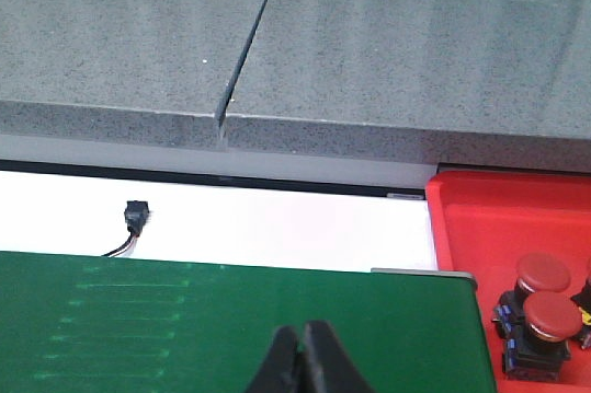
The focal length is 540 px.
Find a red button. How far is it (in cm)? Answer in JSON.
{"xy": [553, 314], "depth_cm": 36.8}
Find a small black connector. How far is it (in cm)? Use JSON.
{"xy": [138, 209], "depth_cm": 53.7}
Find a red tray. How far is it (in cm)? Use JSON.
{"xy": [491, 218], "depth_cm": 55.4}
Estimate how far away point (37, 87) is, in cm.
54.8
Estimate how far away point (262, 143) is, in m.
0.537
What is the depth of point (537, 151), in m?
0.513
